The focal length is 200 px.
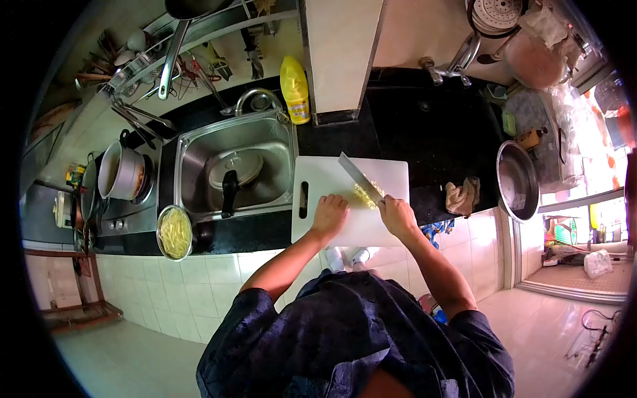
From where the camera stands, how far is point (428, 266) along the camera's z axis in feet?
1.276

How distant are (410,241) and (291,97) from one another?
46.4 centimetres

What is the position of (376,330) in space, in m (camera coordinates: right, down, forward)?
(0.064, 0.185, 0.239)

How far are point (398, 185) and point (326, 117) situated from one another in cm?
31.5

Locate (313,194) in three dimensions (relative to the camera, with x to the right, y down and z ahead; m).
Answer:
(-0.051, -0.012, 0.611)

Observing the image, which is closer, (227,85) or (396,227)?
(396,227)

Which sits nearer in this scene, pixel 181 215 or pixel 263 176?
pixel 181 215

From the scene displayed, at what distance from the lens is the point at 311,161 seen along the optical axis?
620 millimetres

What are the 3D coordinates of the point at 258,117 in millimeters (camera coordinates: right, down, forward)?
(-255, -289, 647)

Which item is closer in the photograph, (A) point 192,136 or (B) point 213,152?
(A) point 192,136

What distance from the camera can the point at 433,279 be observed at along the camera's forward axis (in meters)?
0.376

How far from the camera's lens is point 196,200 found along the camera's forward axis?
2.438 feet

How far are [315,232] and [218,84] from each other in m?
0.662

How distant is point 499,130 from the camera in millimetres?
661

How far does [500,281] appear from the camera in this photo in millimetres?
1157

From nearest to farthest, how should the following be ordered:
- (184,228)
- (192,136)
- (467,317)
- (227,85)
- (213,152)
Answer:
1. (467,317)
2. (184,228)
3. (227,85)
4. (192,136)
5. (213,152)

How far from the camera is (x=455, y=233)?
1.292 meters

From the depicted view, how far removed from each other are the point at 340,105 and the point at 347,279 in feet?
1.553

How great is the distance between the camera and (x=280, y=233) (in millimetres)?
604

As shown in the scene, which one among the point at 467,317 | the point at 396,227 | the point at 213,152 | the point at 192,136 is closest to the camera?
the point at 467,317

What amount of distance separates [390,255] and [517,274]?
1.179 m

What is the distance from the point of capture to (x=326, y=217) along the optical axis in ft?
1.735

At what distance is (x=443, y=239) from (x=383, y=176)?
3.301 ft
